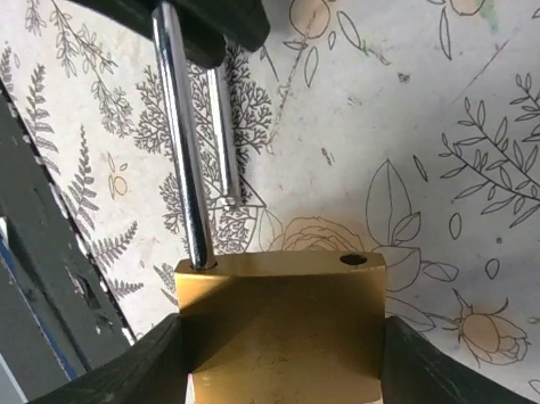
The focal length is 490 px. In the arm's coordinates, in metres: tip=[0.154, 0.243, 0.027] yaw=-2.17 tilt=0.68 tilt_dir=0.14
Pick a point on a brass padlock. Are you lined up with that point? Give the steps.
Brass padlock: at (280, 329)
Where the gripper would land if lowered vertically: (286, 325)
Gap right in the picture ≈ 0.007 m
Gap up in the picture ≈ 0.007 m
Picture right, in the arm's axes = (cos(yaw), sin(yaw)) = (cos(-2.17), sin(-2.17)) = (-0.564, -0.826)
Picture up, in the arm's axes = (-sin(yaw), cos(yaw)) = (0.826, -0.564)
Move = gap right × picture right + gap up × picture up = 0.007 × (-0.564, -0.826) + 0.007 × (0.826, -0.564) = (0.002, -0.010) m
Goal = tip + move = (0.154, 0.243) + (0.002, -0.010) = (0.156, 0.233) m
Length of the move = √(0.002² + (-0.010)²) = 0.010 m
Lined up (within 0.02 m)? 0.010 < 0.02, so yes
